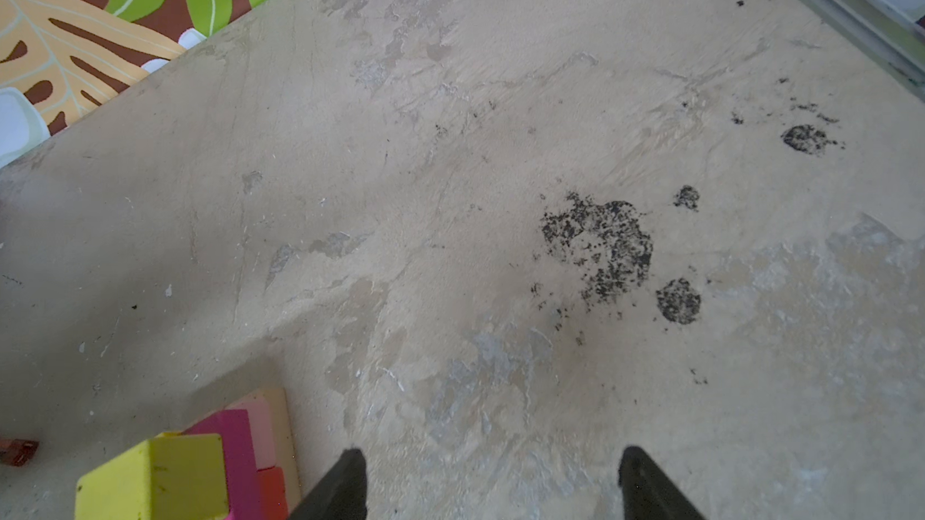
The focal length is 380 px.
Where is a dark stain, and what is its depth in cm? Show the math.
Pixel: (678, 296)
Edges: (663, 315), (696, 291)
Apparent size = sqrt((696 - 663)**2 + (315 - 291)**2) = 41 px
Actual size ~ 1.8 cm
Distance from the camera = focal length * actual size / apparent size = 380 * 1.8 / 41 = 16.7 cm
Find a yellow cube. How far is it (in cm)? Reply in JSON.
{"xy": [155, 496], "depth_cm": 12.3}
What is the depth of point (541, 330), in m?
0.179
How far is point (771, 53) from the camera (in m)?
0.196
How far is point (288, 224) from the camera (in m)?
0.242
